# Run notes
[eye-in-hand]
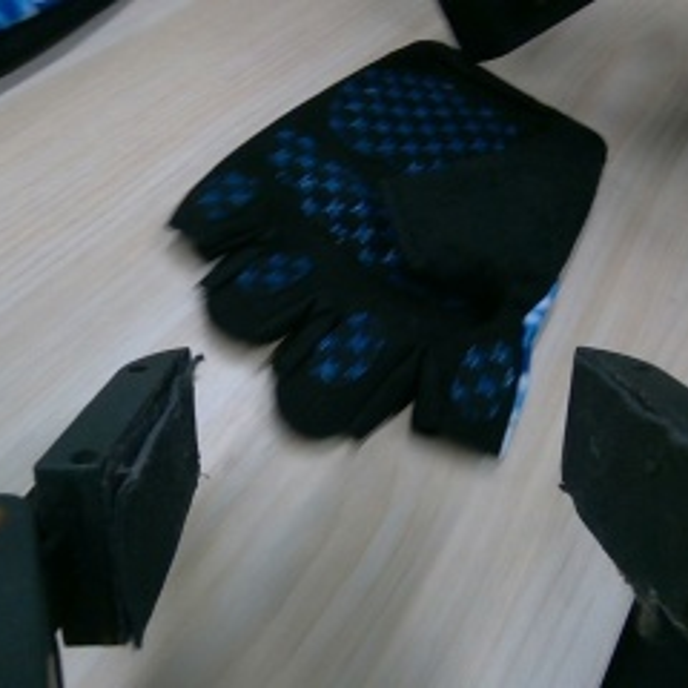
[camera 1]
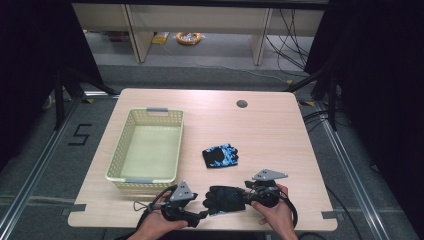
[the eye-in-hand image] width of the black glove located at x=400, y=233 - 9 cm.
